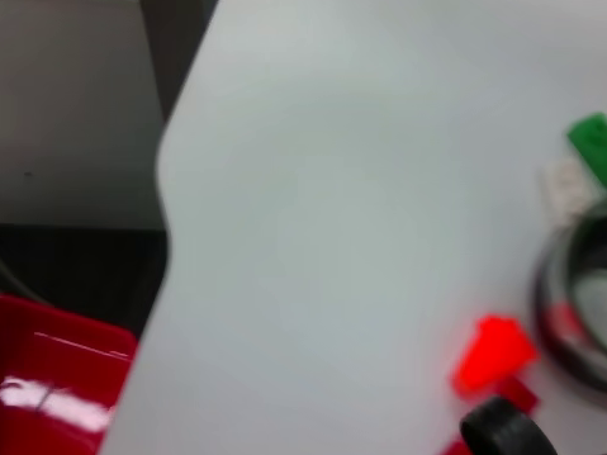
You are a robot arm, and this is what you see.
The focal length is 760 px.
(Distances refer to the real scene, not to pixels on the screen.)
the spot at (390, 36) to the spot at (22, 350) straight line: 58 centimeters
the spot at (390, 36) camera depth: 36 centimeters
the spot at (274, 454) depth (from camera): 30 centimeters
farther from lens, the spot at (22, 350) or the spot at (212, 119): The spot at (22, 350)
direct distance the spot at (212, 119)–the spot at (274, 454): 15 centimeters
